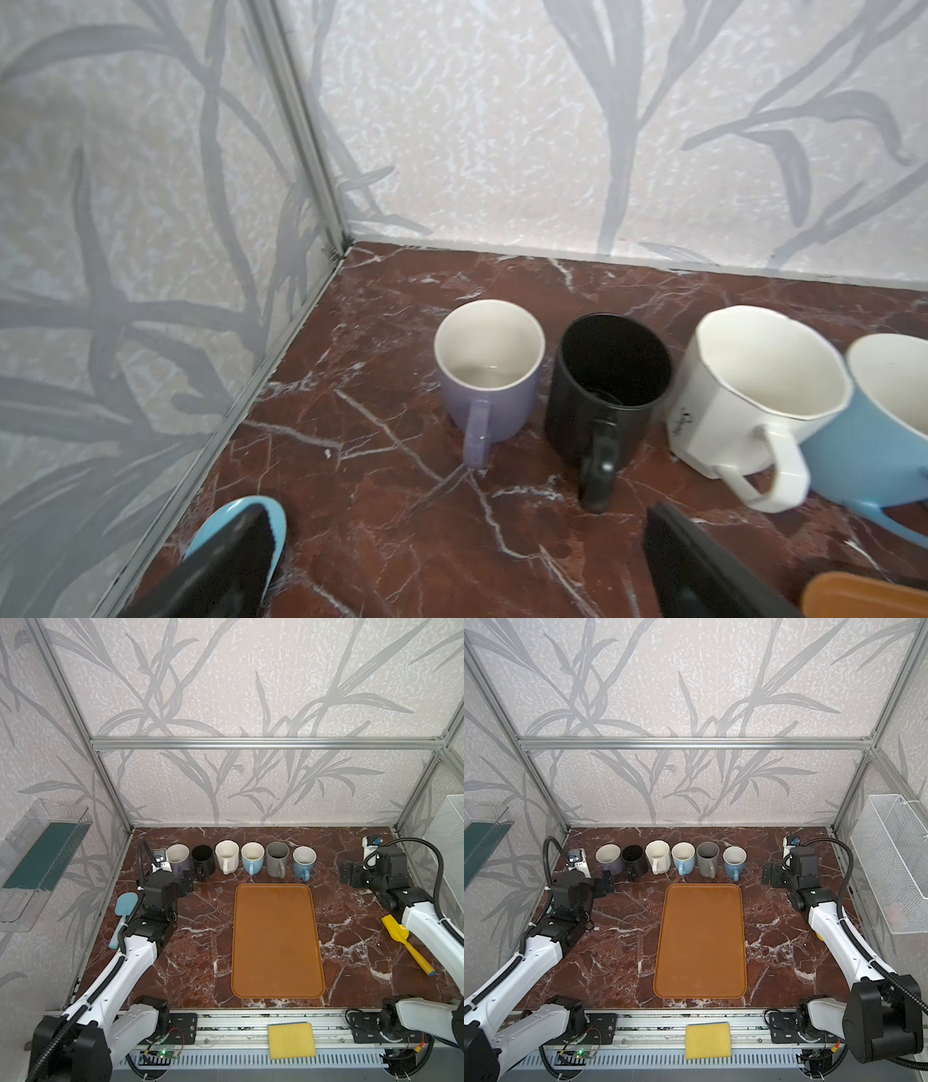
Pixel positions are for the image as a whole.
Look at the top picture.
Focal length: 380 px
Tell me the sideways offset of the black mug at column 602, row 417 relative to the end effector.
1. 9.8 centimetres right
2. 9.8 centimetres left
1. 9.8 centimetres right
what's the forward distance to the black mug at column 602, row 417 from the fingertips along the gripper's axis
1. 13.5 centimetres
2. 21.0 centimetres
1. 13.5 centimetres
